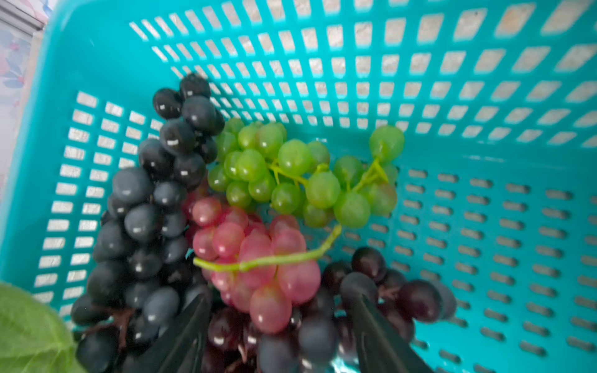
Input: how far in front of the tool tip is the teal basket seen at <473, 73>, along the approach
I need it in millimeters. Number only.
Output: 28
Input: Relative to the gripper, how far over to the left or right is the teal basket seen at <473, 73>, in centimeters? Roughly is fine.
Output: 7 right
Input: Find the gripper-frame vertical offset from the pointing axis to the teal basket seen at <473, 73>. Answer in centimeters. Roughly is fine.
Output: 9 up
